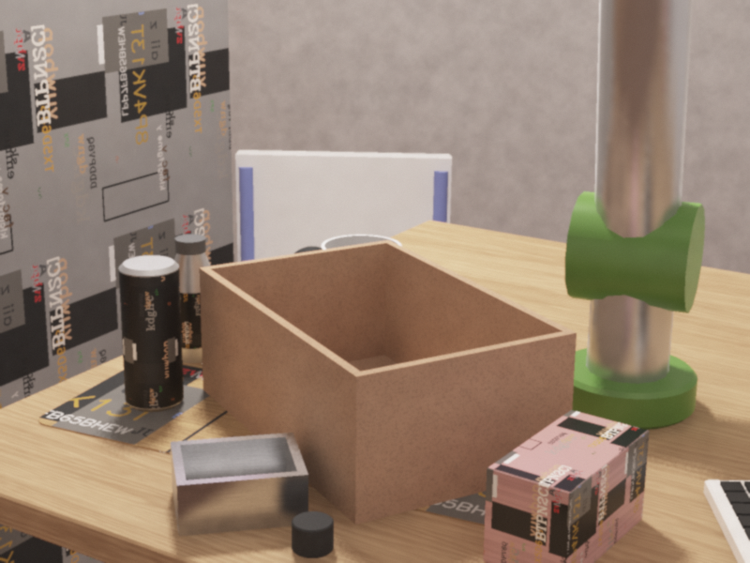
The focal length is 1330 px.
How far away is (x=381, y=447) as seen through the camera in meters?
0.998

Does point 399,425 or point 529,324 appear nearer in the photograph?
point 399,425

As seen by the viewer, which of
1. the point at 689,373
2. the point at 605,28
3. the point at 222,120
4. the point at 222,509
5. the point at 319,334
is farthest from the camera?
the point at 222,120

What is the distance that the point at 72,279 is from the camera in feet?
5.810

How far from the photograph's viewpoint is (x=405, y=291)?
4.205 ft

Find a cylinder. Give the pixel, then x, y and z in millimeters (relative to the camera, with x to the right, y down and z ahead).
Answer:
(312, 535), at (-45, 181, 953)

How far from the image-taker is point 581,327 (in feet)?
4.703

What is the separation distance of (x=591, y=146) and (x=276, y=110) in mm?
962

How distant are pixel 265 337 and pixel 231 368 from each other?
0.302 ft

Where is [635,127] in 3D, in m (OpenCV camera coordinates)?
(0.214, -0.127, 1.099)

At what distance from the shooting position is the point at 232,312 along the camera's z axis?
116.1 centimetres

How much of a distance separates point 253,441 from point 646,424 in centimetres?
35.5

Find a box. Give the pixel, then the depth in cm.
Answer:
(565, 492), 90.2 cm

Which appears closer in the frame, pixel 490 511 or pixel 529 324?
pixel 490 511

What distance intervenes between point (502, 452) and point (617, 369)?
181 mm

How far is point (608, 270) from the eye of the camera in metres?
1.153

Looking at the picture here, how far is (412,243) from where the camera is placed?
173.6cm

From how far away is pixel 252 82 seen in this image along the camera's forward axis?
4.025 meters

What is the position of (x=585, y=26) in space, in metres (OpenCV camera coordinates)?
(0.621, -0.751, 3.931)
